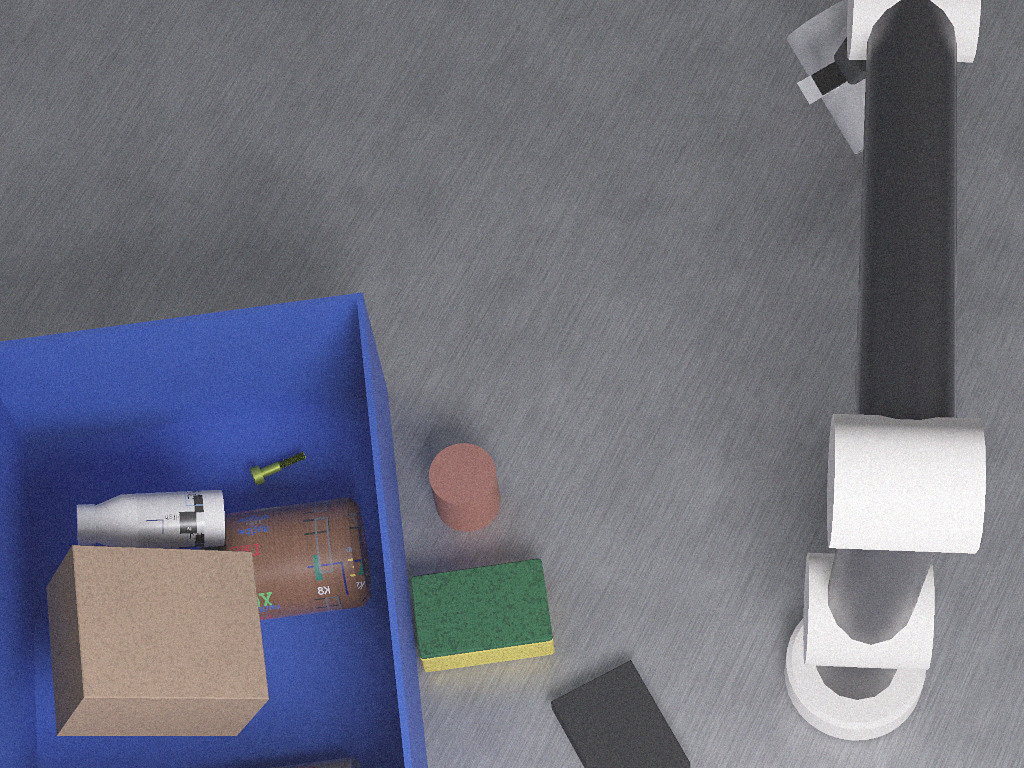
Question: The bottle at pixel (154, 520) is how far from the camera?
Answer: 1.70 m

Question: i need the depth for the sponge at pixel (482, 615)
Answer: 1.76 m

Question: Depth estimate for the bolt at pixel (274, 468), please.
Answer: 1.85 m

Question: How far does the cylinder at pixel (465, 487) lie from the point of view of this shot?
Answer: 1.78 m

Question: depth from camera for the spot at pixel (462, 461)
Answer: 1.79 m

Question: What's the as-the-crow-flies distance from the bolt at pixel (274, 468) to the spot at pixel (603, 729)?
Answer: 0.34 m

